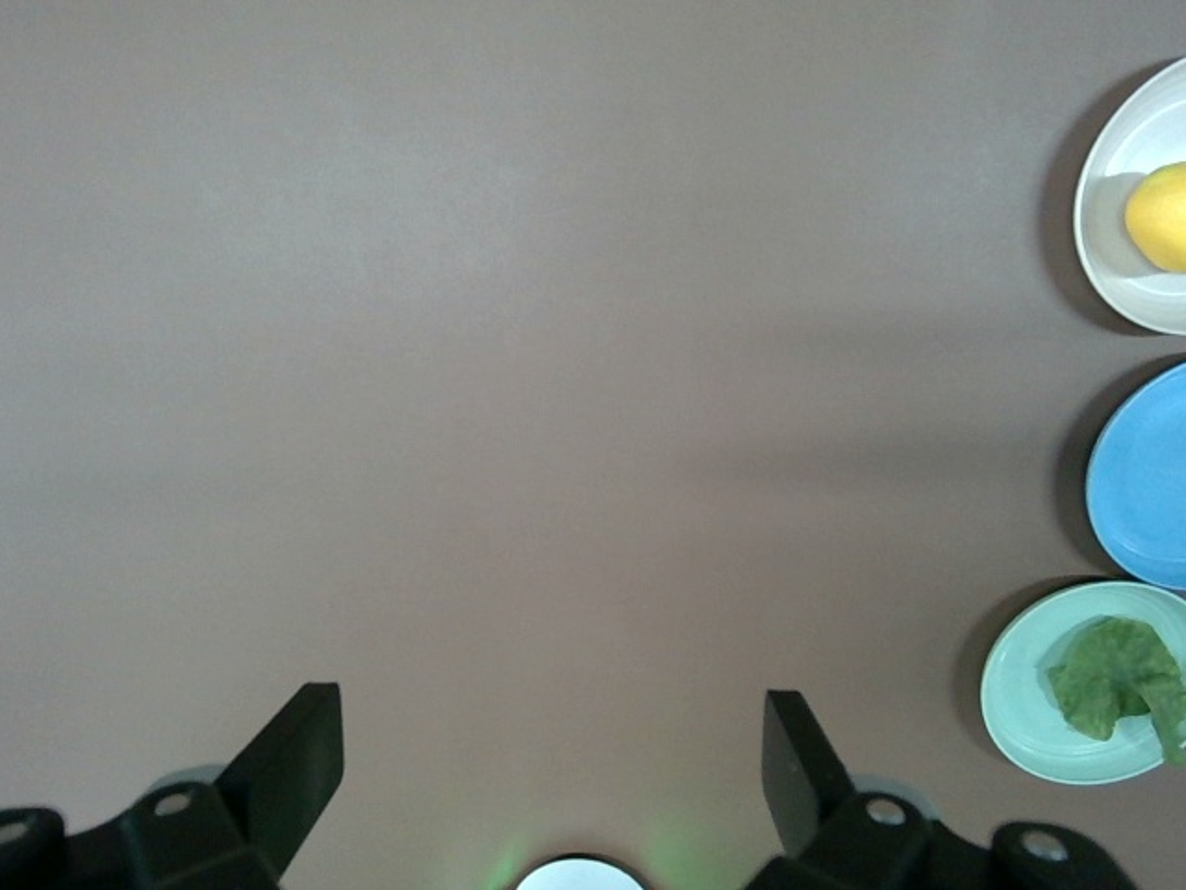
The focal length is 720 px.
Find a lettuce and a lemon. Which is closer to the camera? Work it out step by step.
Lettuce: at (1120, 679), depth ≈ 62.3 cm
Lemon: at (1157, 217), depth ≈ 49.3 cm
Comparison: 49.3 < 62.3
Closer to the camera: lemon
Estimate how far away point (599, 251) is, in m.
0.563
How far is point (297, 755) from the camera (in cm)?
13.0
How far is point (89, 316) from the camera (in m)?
0.595
